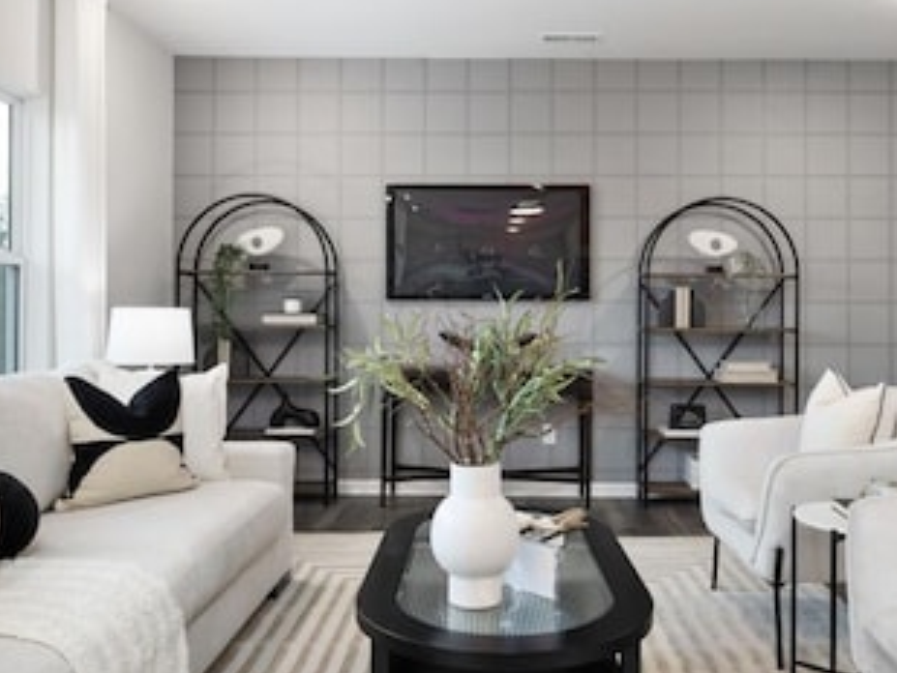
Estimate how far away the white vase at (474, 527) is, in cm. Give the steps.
Endpoints: (470, 464), (474, 611)
Real size: about 34.0 cm
Size in pixels = sqrt((474 - 470)^2 + (611 - 464)^2) = 147 px
Focal length: about 900 px
Distance from the camera = focal length * real size / size in pixels = 900 * 34.0 / 147 = 208.2 cm
